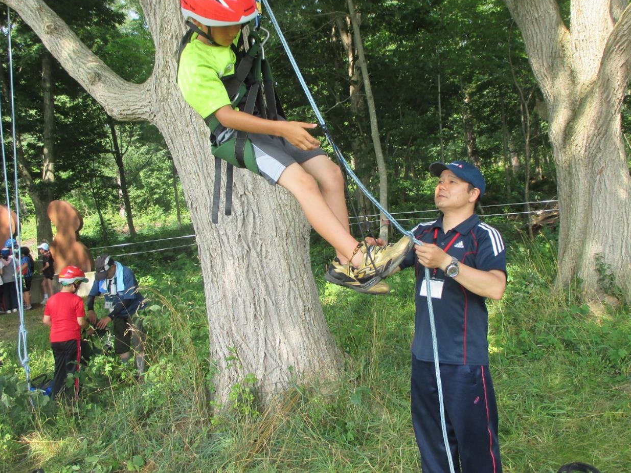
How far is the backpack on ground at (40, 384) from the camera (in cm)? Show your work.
Endpoints: (44, 373), (44, 395)
Physical size ≈ 22.4 cm
Apparent size = 395 - 373 = 22 px
Focal length ≈ 540 px
Distance from the camera = focal length * physical size / apparent size = 540 * 22.4 / 22 = 549.8 cm
